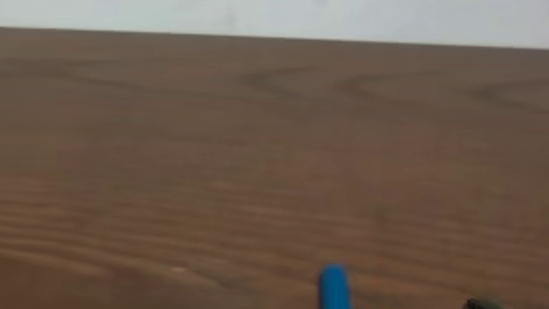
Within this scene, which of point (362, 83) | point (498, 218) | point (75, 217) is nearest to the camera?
point (75, 217)

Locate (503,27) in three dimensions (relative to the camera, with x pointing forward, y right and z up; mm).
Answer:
(607, 221, 126)

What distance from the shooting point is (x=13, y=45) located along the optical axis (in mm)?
584

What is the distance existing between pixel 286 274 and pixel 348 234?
0.053 metres

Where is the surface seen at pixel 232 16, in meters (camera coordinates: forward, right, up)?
(0.610, -0.045, 0.146)

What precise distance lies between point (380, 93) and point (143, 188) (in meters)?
0.237

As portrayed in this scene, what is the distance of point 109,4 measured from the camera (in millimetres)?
607

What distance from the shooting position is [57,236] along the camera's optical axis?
1.140 feet

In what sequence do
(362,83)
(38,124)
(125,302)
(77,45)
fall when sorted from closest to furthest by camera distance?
(125,302) < (38,124) < (362,83) < (77,45)

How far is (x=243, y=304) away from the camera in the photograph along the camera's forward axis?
1.037ft

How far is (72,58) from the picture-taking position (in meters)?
0.563

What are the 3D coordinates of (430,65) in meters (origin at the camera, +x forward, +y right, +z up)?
(0.576, 0.144, 0.085)

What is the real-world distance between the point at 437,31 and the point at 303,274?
36.4 cm

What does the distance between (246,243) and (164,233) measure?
51 mm

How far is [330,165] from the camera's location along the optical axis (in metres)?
0.430

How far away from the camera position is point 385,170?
0.428m

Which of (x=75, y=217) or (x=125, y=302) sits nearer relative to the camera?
(x=125, y=302)

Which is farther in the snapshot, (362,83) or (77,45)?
(77,45)

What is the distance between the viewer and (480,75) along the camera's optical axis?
22.12 inches

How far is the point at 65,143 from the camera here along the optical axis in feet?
1.418

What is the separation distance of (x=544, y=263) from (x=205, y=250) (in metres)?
0.194

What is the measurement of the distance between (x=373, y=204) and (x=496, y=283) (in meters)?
0.085
